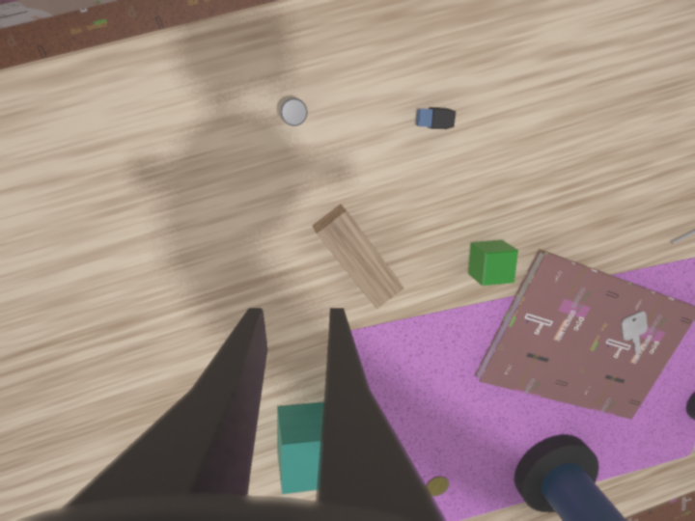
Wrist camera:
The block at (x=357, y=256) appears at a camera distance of 37.9 centimetres.
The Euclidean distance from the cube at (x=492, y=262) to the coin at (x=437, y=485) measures 25.7 centimetres.
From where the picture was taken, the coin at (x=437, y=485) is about 50.8 centimetres away.
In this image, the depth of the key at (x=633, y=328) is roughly 47.3 centimetres.
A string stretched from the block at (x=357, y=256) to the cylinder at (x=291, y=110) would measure 11.9 centimetres.
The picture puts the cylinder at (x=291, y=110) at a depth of 32.0 centimetres.
